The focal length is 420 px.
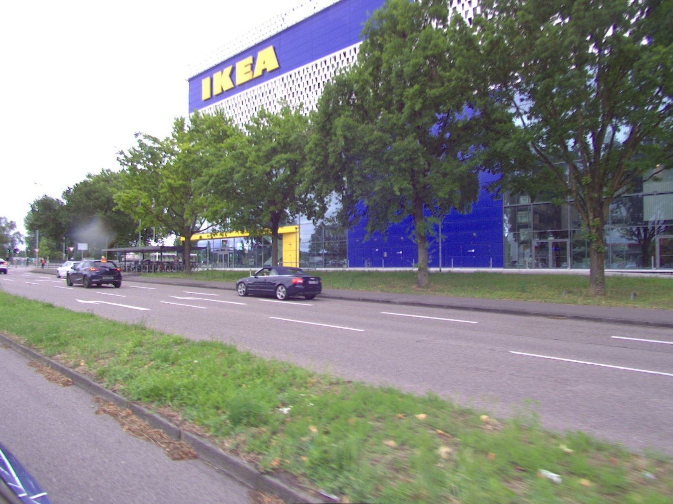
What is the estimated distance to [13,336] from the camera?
24.0ft

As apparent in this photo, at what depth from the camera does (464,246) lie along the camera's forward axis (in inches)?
1475

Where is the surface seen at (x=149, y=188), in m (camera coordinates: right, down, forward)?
(-15.21, -5.06, 34.26)

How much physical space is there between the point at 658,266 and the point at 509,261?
9.82 metres

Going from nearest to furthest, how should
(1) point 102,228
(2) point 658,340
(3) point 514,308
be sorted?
(2) point 658,340
(3) point 514,308
(1) point 102,228

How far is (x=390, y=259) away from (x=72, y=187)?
4168cm

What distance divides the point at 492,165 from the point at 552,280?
6624 mm

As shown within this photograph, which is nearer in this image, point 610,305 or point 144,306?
point 144,306

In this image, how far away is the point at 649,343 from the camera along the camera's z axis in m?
8.23

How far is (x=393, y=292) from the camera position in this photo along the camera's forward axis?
67.7 ft

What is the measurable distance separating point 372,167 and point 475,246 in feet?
70.0

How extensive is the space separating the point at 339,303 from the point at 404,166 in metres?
6.44

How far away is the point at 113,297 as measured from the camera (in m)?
17.1

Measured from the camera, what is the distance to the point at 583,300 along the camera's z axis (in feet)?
54.9

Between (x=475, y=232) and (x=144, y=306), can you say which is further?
(x=475, y=232)

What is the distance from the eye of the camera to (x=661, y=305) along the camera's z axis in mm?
14809

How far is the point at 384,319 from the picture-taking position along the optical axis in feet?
37.3

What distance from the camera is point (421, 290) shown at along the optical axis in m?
21.9

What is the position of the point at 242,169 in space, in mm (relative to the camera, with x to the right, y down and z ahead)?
(-5612, -4784, 24971)

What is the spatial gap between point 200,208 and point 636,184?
29107 millimetres

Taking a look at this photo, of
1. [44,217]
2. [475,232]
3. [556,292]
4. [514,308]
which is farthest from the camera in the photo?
[44,217]

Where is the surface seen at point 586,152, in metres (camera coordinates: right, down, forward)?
(11.62, -4.53, 19.50)

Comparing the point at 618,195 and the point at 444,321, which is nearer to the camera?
the point at 444,321
